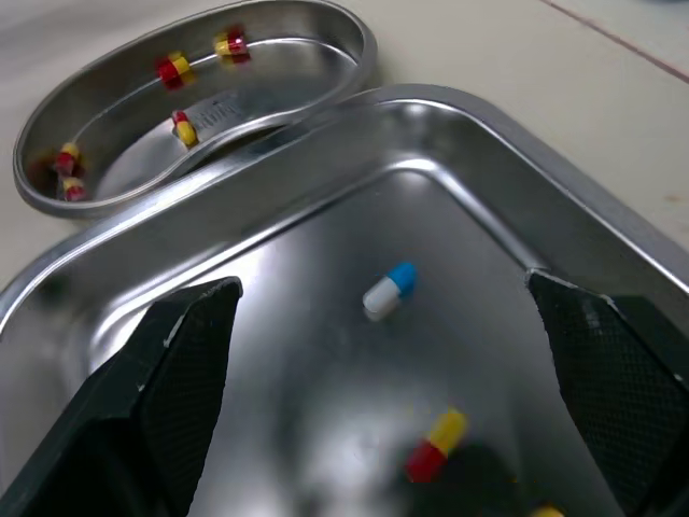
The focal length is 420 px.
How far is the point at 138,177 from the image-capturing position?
0.21 metres

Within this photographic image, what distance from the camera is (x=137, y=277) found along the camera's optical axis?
0.17 meters

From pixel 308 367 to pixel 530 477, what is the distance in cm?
7.5

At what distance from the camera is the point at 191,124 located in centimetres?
22.3

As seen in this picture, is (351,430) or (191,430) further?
(351,430)

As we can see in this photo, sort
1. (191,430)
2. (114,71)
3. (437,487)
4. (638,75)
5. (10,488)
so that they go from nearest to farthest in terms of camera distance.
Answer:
1. (10,488)
2. (191,430)
3. (437,487)
4. (638,75)
5. (114,71)

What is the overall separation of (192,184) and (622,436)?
6.20 inches

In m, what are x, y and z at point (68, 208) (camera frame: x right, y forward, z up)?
(-0.117, 0.174, 0.021)

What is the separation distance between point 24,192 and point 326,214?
134 mm

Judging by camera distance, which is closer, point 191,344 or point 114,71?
point 191,344

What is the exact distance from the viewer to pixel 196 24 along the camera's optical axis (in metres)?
0.24

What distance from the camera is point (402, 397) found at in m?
0.14

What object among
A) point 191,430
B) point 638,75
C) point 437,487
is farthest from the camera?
point 638,75

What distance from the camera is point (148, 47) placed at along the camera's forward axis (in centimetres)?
23.9

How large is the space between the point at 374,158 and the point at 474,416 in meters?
0.11

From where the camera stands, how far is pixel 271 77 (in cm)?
24.2

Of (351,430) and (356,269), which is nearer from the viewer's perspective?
(351,430)

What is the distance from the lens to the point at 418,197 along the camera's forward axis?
0.18 meters

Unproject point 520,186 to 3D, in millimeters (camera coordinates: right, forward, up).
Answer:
(65, 156, 27)

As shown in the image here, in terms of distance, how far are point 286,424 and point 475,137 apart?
12.8 cm

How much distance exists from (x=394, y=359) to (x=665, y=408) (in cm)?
9.0

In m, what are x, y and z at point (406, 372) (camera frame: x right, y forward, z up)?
(0.020, 0.141, -0.038)

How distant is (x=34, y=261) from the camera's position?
0.16 m
